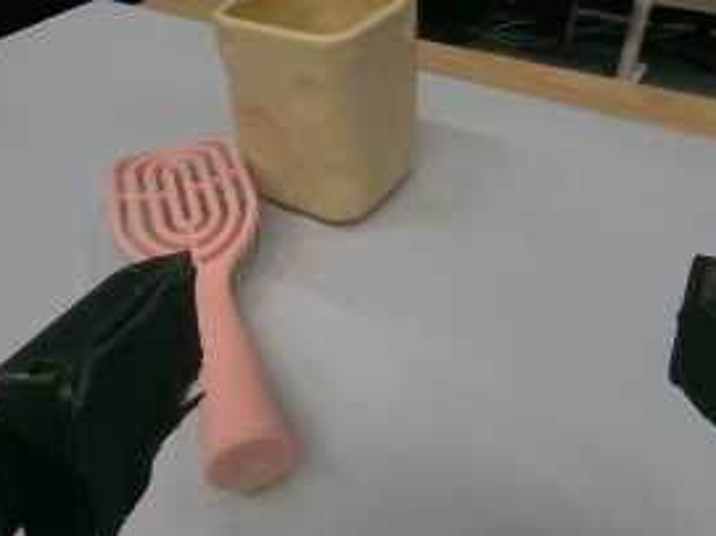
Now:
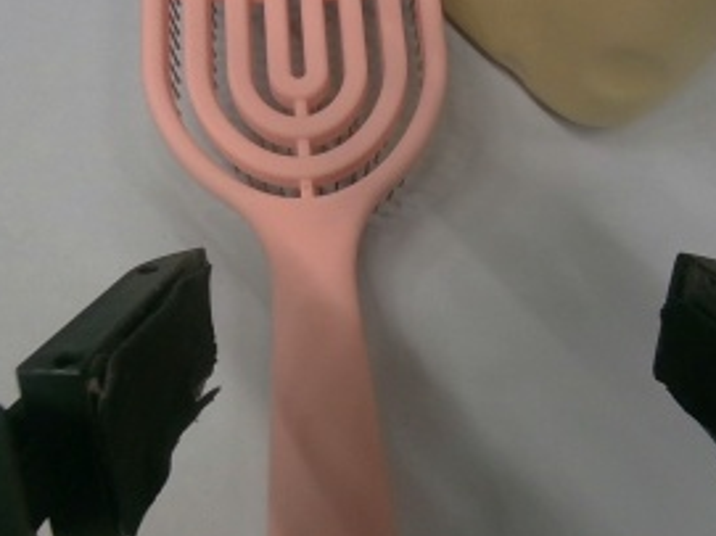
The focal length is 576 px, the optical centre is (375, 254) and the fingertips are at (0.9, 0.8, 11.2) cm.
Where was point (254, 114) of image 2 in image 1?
[168, 237]
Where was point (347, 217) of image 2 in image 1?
[220, 268]
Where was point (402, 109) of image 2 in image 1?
[240, 220]
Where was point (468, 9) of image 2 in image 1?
[269, 185]
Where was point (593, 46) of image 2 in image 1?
[319, 173]
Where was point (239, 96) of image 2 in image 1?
[159, 231]
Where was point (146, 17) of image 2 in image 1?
[111, 211]
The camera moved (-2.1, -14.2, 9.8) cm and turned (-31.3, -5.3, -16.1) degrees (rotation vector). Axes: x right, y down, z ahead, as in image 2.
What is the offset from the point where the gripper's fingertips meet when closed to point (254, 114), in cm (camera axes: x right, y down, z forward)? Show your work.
In image 1: (168, 237)
Lens distortion: small
Without the rotation = (168, 237) rotated by (31.3, 5.3, 16.1) degrees = (254, -176)
Parallax in y = -176 - 114 = -290 px
Pixels from centre = -176 - 254 = -430 px
Depth = (focal length · move down - pixels from centre · move ahead) / parallax = (576 · (-14.2) - (-430) · 9.8) / (-290) = (-8179.2 - (-4214)) / (-290) = -3965.2 / (-290) = 13.7 cm
Right of the camera = (x - centre x) · depth / focal length = (254 - 375) · 13.7 / 576 = -2.9 cm
Down from the camera = (y - centre y) · depth / focal length = (114 - 254) · 13.7 / 576 = -3.3 cm
From the fingertips = (right, down, depth) - fingertips = (-2.9, -3.3, 13.7) - (0.9, 0.8, 11.2) = (-3.8, -4.1, 2.5) cm
If I closed now, would that point be between the fingertips? no
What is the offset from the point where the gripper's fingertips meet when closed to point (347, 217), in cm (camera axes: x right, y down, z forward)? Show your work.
In image 1: (220, 268)
Lens distortion: small
Without the rotation = (220, 268) rotated by (31.3, 5.3, 16.1) degrees = (307, -116)
Parallax in y = -116 - 217 = -333 px
Pixels from centre = -116 - 254 = -370 px
Depth = (focal length · move down - pixels from centre · move ahead) / parallax = (576 · (-14.2) - (-370) · 9.8) / (-333) = (-8179.2 - (-3626)) / (-333) = -4553.2 / (-333) = 13.7 cm
Right of the camera = (x - centre x) · depth / focal length = (347 - 375) · 13.7 / 576 = -0.7 cm
Down from the camera = (y - centre y) · depth / focal length = (217 - 254) · 13.7 / 576 = -0.9 cm
From the fingertips = (right, down, depth) - fingertips = (-0.7, -0.9, 13.7) - (0.9, 0.8, 11.2) = (-1.6, -1.7, 2.5) cm
If I closed now, would that point be between the fingertips? no
